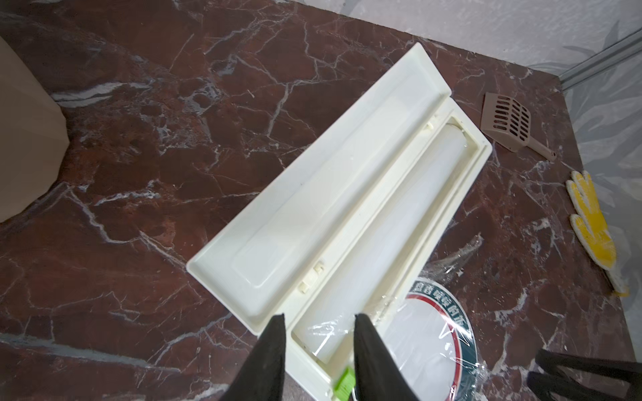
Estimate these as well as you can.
lateral gap to the lid seen at [257, 258]: left 2.0 inches
the lid seen at [257, 258] distance along gripper axis: 3.1 inches
